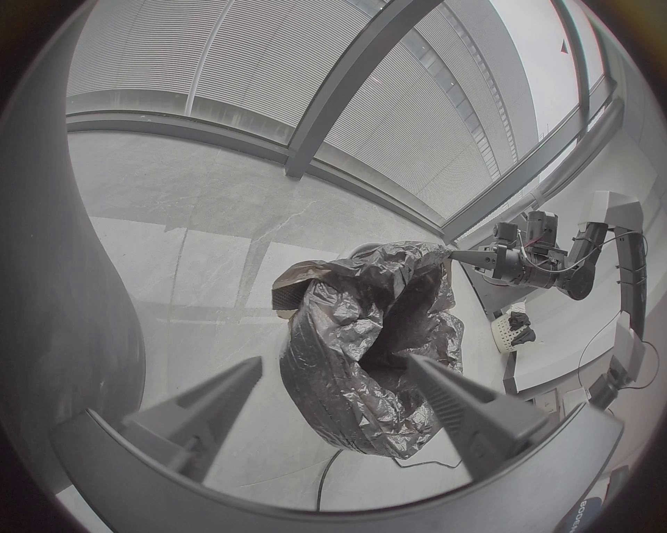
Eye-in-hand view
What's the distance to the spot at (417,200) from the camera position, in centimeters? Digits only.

112.9

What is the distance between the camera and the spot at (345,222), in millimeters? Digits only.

691

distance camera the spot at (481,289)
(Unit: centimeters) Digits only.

133.2

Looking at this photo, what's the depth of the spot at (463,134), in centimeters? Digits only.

70.5

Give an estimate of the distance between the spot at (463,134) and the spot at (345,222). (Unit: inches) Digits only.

33.5

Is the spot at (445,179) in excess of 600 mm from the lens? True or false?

True.

